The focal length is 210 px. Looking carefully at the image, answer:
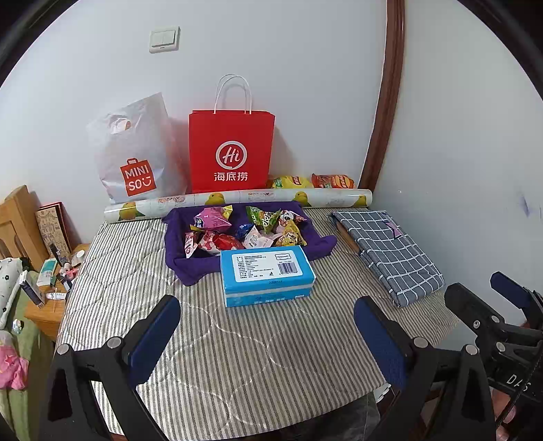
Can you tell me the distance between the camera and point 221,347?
10.79 inches

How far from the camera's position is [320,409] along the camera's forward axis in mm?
202

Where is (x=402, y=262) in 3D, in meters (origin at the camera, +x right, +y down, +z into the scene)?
(0.340, 0.102, 0.467)

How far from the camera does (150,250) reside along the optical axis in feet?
1.400

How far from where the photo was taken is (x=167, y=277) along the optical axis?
37.3cm

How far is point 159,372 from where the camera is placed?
0.709ft

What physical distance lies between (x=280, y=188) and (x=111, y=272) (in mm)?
499

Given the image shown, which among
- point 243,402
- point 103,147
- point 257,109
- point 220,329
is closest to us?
point 243,402

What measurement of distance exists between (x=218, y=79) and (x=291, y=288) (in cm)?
59.5

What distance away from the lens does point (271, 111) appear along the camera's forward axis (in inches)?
24.61

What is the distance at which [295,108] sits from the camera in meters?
0.638

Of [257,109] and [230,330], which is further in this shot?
[257,109]

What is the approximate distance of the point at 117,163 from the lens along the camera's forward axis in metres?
0.433

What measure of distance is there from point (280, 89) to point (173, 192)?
0.458 m

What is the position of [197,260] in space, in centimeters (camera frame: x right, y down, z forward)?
(-13.8, 7.3, 37.4)

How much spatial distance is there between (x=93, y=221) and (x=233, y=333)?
2.390 ft

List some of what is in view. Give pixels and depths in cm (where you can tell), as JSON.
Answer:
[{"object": "purple cloth tray", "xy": [181, 263], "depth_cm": 36.2}, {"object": "folded checked cloth", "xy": [388, 249], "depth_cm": 50.1}, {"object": "white Minisou bag", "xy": [136, 156], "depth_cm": 43.8}, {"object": "red paper bag", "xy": [231, 153], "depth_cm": 54.8}, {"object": "cluttered wooden stand", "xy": [47, 291]}, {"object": "blue box", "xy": [265, 274], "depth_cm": 34.0}]

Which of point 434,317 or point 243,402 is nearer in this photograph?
point 243,402
